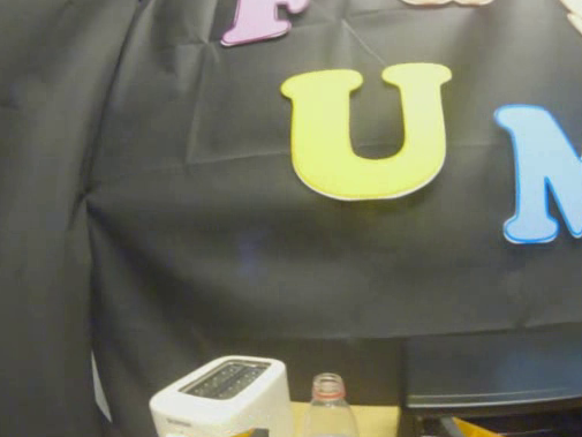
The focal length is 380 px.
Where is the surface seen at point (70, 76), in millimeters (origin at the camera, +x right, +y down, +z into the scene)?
(-577, -432, 765)

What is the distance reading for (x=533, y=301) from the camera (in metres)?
0.583

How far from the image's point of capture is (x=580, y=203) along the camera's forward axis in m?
0.578

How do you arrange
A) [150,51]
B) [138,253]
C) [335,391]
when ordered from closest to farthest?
[335,391]
[138,253]
[150,51]

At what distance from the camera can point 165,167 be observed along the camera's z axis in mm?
815

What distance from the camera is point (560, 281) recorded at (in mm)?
571

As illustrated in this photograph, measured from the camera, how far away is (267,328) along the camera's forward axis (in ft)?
2.336

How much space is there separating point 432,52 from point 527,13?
0.324 metres

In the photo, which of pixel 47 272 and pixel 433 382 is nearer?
pixel 433 382

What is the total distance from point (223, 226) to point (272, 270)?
5.84 inches

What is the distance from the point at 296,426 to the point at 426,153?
638 millimetres

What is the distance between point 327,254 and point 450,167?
1.008ft

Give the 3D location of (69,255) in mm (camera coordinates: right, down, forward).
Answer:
(-495, 73, 712)

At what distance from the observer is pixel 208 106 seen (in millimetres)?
830

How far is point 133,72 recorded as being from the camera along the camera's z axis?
90.5 centimetres

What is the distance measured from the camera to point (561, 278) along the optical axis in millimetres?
571

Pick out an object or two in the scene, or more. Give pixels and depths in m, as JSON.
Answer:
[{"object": "oven", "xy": [527, 377], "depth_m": 0.319}, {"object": "white toaster", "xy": [219, 398], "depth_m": 0.403}]

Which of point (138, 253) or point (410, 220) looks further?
point (138, 253)
